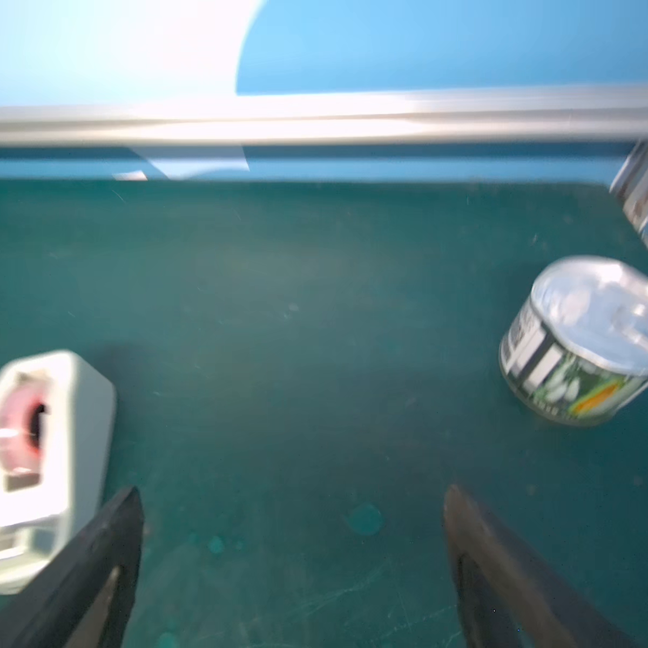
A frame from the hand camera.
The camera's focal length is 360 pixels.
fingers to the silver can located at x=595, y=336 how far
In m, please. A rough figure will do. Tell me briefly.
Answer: 0.21m, roughly.
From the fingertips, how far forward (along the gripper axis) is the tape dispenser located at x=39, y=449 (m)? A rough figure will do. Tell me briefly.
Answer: 0.10m.
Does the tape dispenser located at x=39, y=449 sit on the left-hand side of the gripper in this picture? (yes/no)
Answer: Yes
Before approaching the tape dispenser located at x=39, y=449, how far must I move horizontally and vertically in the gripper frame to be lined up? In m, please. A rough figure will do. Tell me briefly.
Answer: You'd move 0.15m left and 0.08m down.
